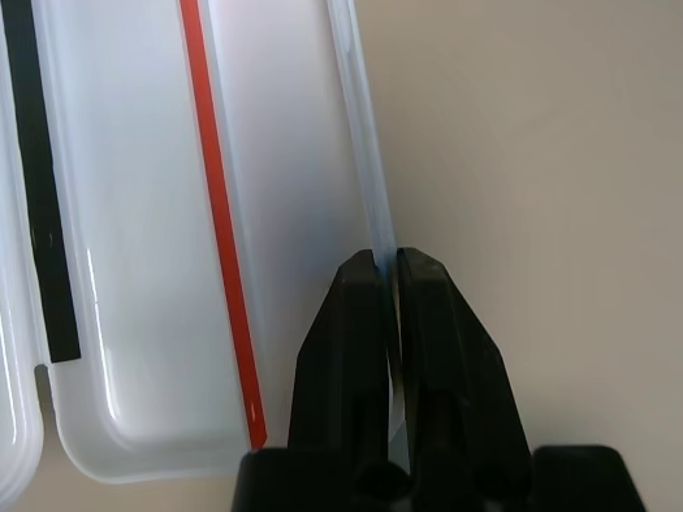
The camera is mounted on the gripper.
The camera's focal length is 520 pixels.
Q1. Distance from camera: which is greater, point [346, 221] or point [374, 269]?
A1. point [346, 221]

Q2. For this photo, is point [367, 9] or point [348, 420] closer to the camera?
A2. point [348, 420]

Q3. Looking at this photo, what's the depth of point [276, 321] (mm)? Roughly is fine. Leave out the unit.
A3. 137

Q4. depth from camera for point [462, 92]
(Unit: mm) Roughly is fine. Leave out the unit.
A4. 137

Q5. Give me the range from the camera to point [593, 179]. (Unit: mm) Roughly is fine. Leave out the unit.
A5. 130

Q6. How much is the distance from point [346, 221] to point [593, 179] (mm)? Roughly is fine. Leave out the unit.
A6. 64

